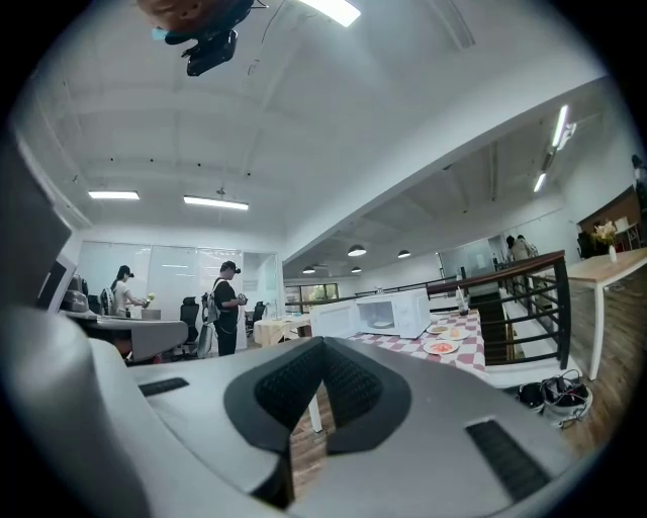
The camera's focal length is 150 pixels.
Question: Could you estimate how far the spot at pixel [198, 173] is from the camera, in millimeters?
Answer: 2217

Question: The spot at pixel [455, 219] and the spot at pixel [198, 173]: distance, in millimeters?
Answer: 6300

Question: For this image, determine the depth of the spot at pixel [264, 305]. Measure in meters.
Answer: 3.941

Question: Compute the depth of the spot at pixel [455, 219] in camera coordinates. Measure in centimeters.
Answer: 346.8

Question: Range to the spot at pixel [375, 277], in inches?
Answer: 198.4

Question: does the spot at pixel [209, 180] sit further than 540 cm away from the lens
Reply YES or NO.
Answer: NO

